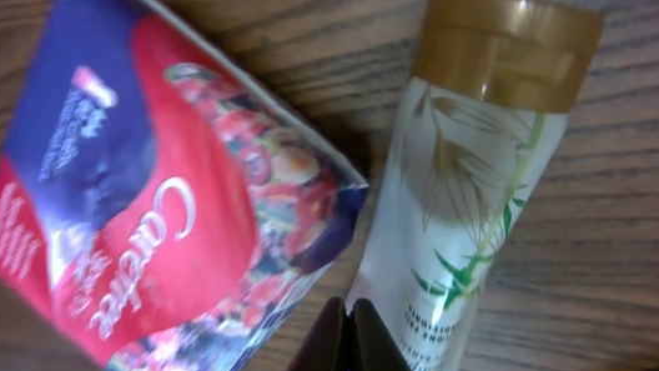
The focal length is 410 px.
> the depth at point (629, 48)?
approximately 12.6 centimetres
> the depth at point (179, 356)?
approximately 14.4 centimetres
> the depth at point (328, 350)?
approximately 6.9 centimetres
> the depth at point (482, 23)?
approximately 9.4 centimetres
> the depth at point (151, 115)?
approximately 12.0 centimetres
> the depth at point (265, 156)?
approximately 11.6 centimetres
